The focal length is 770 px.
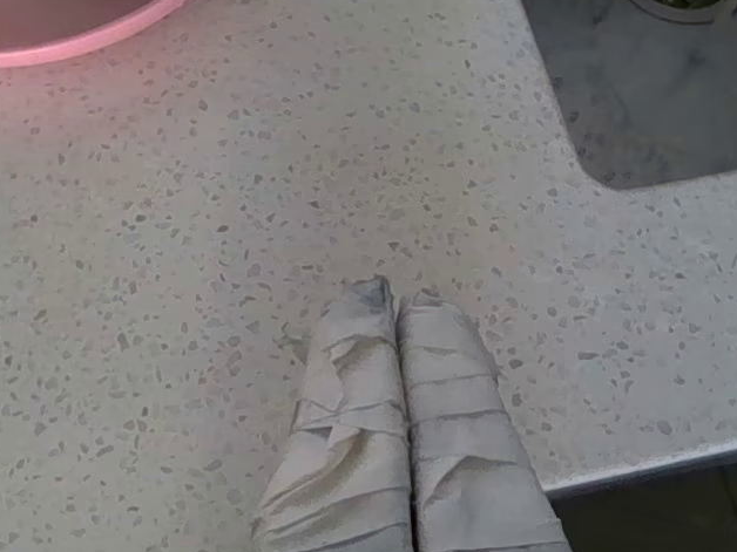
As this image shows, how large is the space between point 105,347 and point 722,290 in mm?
222

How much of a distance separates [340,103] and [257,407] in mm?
124

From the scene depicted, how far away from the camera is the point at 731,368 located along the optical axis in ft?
0.904

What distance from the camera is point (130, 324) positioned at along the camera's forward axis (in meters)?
0.266

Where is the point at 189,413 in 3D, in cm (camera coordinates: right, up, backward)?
(-6.1, -4.7, -25.6)

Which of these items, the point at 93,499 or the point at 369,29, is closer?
the point at 93,499

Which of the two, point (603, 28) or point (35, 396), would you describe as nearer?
point (35, 396)

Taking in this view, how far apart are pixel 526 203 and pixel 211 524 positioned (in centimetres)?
16.2

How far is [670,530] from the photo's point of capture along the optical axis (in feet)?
3.474

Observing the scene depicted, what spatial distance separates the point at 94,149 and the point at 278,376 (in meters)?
0.115

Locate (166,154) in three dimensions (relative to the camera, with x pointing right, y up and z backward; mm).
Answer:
(-77, 46, -292)

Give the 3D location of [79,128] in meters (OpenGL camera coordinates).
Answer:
(-0.112, 0.057, -0.294)

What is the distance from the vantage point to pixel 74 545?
237 mm

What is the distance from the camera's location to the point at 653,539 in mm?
1053

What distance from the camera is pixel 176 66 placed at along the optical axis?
30.7 cm

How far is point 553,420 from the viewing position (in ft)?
0.865

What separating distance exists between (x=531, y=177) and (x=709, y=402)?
0.337 ft

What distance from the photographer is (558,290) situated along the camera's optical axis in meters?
0.282

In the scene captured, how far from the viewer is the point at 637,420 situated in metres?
0.266

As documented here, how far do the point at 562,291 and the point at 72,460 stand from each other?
0.596 ft
